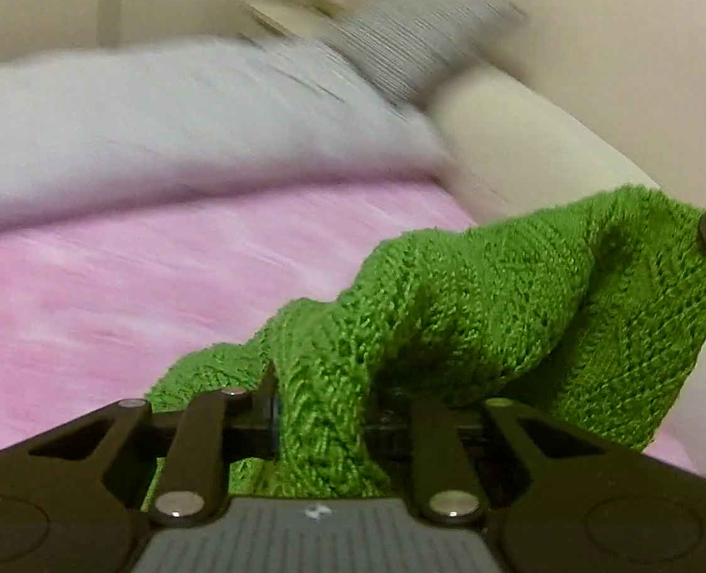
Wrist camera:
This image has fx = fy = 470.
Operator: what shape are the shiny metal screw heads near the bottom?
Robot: round
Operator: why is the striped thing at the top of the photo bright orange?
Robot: it isn't orange, it's grey.
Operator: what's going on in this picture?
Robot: a black and grey gripper is holding a green knitted cloth over what looks like a bed with a pink and white cover and a long pale pillow or roll at the back.
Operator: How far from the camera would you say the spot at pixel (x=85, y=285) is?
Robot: approximately 0.584 m
